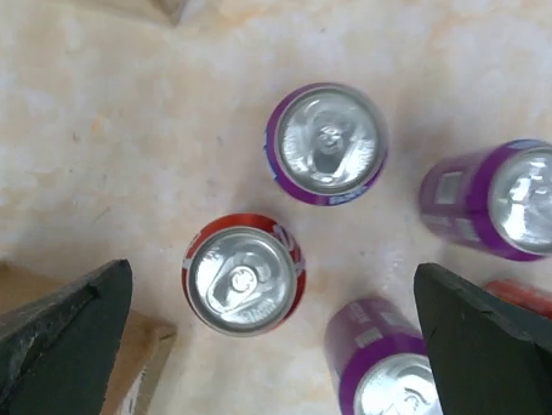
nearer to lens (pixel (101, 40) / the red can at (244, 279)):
The red can at (244, 279).
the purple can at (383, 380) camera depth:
9 in.
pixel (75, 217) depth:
14 in.
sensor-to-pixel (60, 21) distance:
14 in.
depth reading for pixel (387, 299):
14 in.
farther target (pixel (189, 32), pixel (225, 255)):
Pixel (189, 32).
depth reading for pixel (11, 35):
14 in.
